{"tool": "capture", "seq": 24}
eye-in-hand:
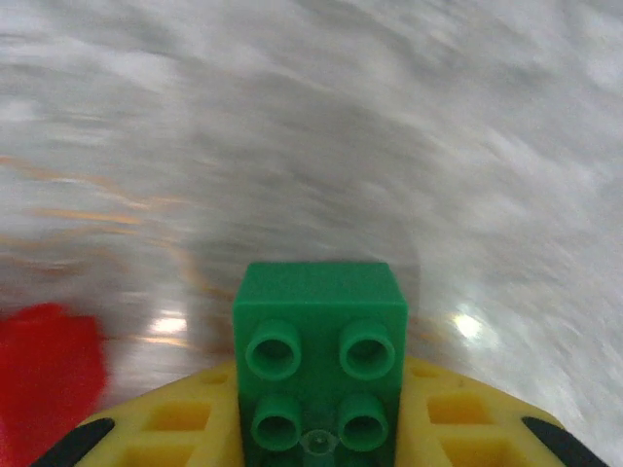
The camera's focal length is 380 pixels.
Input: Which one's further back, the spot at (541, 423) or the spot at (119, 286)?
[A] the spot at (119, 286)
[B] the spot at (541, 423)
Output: [A]
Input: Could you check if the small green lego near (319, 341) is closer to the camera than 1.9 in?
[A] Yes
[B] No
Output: [B]
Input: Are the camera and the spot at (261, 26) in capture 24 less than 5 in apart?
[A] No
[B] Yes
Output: [B]
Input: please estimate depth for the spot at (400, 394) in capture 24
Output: 3 in
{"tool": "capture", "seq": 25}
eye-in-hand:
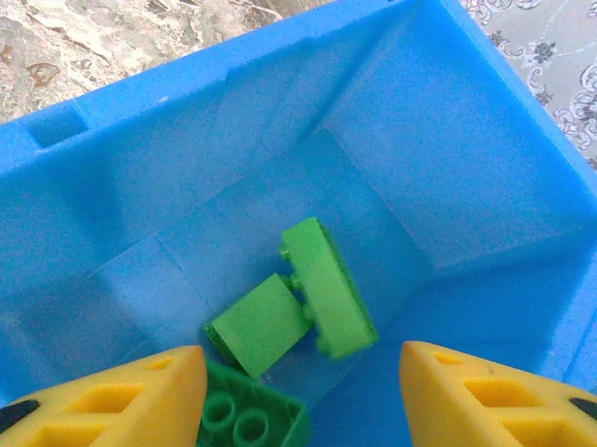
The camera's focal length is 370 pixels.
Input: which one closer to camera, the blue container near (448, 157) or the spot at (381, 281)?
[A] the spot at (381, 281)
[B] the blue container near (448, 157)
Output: [B]
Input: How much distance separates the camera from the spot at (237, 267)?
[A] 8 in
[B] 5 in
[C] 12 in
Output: [A]
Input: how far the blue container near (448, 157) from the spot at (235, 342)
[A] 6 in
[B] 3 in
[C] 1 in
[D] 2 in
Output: [A]
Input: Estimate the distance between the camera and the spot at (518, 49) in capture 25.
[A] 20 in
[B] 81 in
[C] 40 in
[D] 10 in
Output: [D]
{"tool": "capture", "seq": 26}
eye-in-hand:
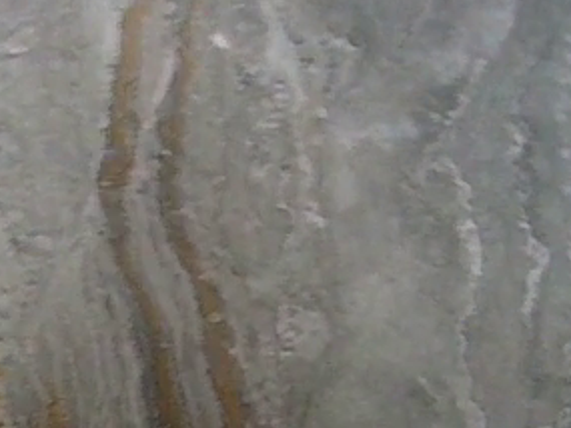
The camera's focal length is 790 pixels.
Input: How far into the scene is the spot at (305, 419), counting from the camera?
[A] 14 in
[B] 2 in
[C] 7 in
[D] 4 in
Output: [D]
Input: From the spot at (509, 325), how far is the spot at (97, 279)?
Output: 2 in
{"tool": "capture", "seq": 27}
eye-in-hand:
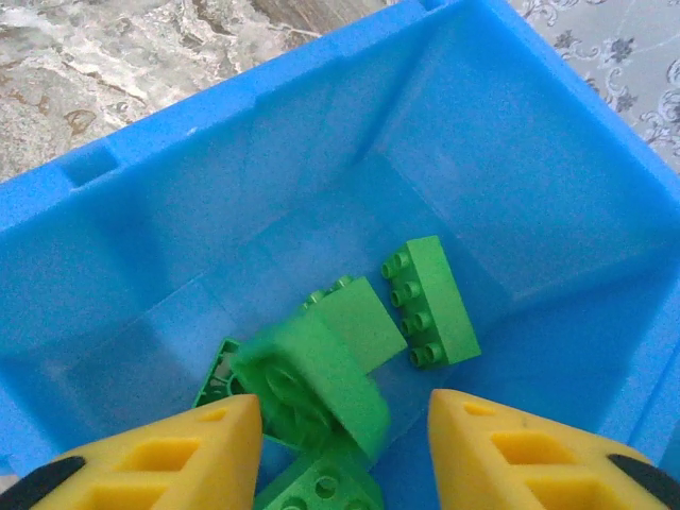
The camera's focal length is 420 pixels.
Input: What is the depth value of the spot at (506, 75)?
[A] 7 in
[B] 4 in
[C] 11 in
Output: [A]
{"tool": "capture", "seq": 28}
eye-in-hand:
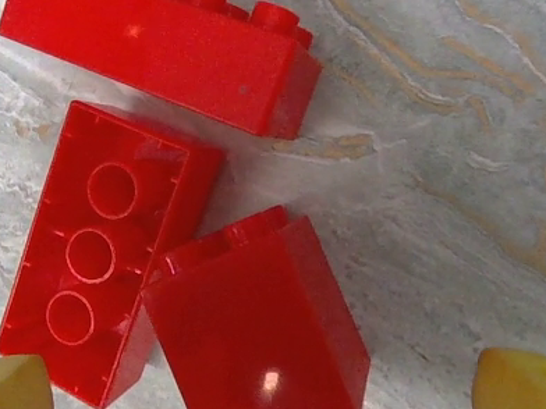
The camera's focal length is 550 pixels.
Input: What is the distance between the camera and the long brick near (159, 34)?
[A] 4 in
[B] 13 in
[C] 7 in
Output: [A]
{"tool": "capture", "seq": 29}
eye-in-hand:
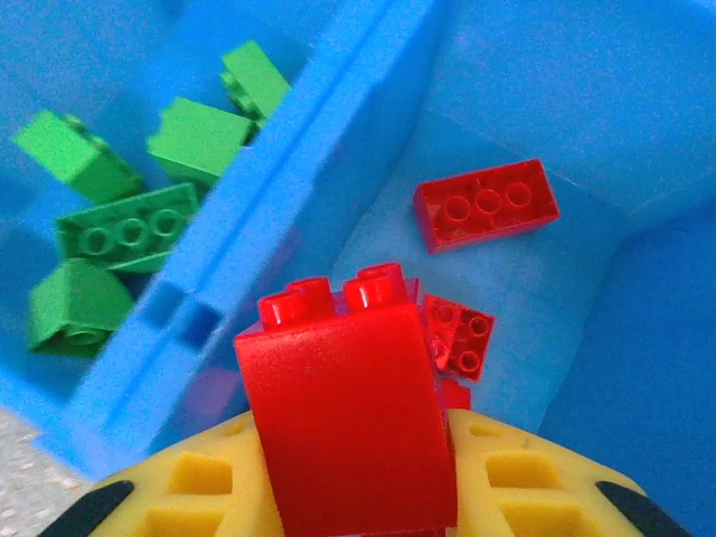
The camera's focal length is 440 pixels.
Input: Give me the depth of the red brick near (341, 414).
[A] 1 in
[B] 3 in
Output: [B]
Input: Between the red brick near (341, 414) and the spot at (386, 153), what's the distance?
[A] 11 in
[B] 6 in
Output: [B]
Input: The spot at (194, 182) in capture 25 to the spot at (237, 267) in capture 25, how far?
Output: 2 in
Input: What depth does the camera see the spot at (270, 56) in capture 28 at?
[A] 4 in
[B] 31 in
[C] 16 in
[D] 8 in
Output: [A]
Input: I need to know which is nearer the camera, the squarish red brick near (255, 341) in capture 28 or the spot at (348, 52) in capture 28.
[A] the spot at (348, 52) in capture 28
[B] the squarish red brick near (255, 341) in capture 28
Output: [B]
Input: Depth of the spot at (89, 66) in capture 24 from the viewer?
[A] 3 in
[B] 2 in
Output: [A]
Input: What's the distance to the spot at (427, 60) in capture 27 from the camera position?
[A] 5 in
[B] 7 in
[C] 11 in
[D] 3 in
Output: [B]
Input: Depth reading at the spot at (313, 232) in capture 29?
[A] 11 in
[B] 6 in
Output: [B]
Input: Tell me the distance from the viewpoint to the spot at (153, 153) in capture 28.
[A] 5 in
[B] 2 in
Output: [A]
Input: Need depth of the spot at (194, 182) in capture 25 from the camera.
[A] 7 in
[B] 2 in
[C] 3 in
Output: [A]
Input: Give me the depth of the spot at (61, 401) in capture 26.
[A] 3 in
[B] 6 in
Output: [A]
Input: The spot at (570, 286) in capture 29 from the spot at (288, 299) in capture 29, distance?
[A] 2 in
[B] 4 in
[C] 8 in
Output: [C]
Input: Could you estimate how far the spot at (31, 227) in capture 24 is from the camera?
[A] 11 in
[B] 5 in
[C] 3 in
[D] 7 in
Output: [C]
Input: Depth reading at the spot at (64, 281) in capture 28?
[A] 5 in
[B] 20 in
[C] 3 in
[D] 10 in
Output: [A]
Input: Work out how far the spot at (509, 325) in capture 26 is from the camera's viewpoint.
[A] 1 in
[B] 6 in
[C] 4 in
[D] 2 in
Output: [C]
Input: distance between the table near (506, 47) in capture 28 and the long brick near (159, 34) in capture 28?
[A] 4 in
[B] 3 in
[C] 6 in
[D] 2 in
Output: [B]
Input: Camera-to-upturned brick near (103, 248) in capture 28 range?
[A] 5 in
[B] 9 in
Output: [A]
